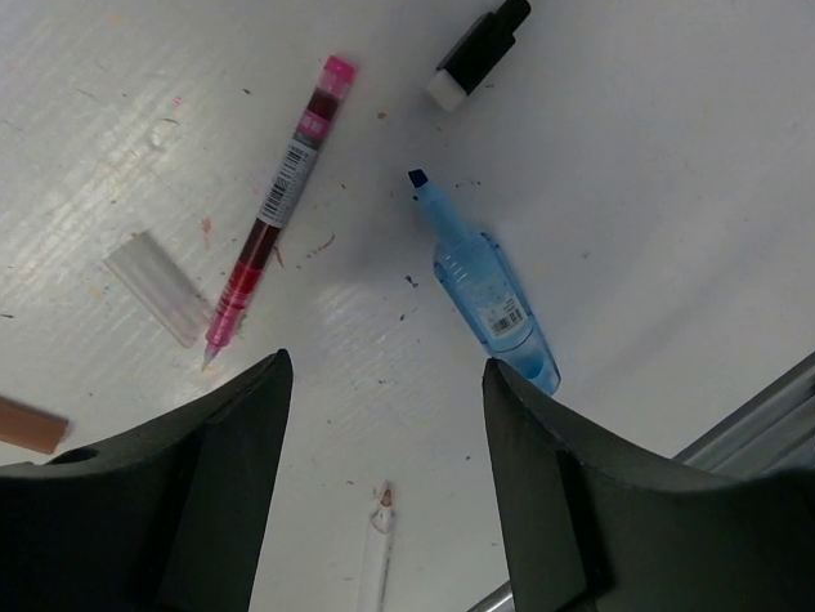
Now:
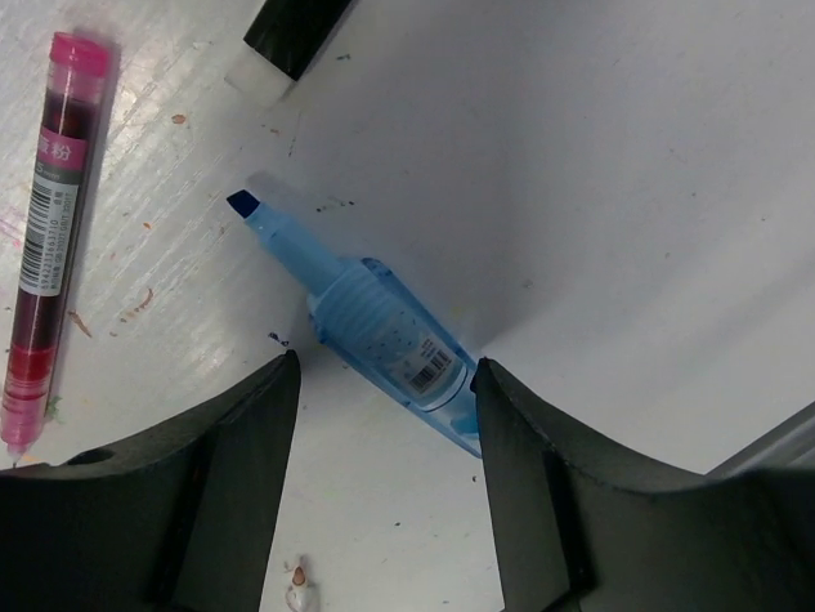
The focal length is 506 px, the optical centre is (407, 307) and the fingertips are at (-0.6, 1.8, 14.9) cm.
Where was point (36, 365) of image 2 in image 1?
[248, 280]
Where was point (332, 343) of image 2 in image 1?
[447, 285]
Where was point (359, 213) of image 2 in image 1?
[484, 192]
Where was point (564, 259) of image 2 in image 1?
[610, 238]
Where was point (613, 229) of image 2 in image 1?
[645, 218]
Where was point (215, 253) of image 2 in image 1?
[383, 210]
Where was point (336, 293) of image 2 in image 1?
[459, 252]
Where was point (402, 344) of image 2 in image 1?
[493, 297]
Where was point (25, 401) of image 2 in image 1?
[231, 308]
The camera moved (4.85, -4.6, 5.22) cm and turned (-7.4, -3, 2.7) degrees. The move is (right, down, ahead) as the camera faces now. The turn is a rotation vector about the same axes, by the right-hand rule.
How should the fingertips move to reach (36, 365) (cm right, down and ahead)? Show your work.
Match in image 1: (248, 280)
Lens distortion: small
Without the rotation = (248, 280) rotated by (7.4, 3, -2.7) degrees = (272, 222)
Disparity in x = 272 - 36 = 236 px
Pixels from centre = 272 - 407 = -135 px
Depth = (focal length * move right - pixels from centre * move ahead) / disparity = (506 * 4.85 - (-135) * 5.22) / 236 = (2454.1 - (-704.7)) / 236 = 3158.8 / 236 = 13.4 cm
Right of the camera: about -10.0 cm
Down from the camera: about 1.6 cm
From the fingertips = (right, down, depth) - fingertips = (-10.0, 1.6, 13.4) - (-0.6, 1.8, 14.9) = (-9.4, -0.2, -1.5) cm
Between the fingers? no
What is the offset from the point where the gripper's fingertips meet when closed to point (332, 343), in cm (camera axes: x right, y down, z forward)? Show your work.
Match in image 1: (447, 285)
Lens distortion: small
Without the rotation = (447, 285) rotated by (7.4, 3, -2.7) degrees = (472, 216)
Disparity in x = 472 - 332 = 140 px
Pixels from centre = 472 - 407 = 65 px
Depth = (focal length * move right - pixels from centre * move ahead) / disparity = (506 * 4.85 - 65 * 5.22) / 140 = (2454.1 - 339.3) / 140 = 2114.8 / 140 = 15.1 cm
Right of the camera = (x - centre x) * depth / focal length = (332 - 407) * 15.1 / 506 = -2.2 cm
Down from the camera = (y - centre y) * depth / focal length = (343 - 307) * 15.1 / 506 = 1.1 cm
From the fingertips = (right, down, depth) - fingertips = (-2.2, 1.1, 15.1) - (-0.6, 1.8, 14.9) = (-1.6, -0.7, 0.2) cm
Between the fingers? maybe
